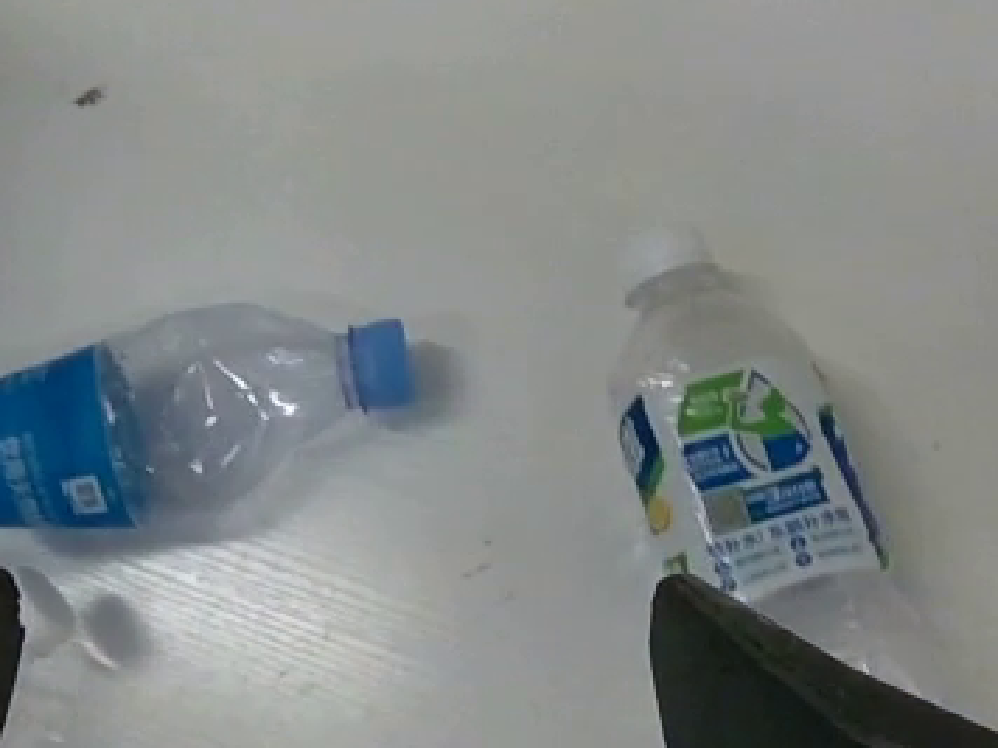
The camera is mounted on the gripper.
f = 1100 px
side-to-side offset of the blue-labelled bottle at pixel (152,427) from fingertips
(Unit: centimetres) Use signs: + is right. -7.5
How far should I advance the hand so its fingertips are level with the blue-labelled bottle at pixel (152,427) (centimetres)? 18.1
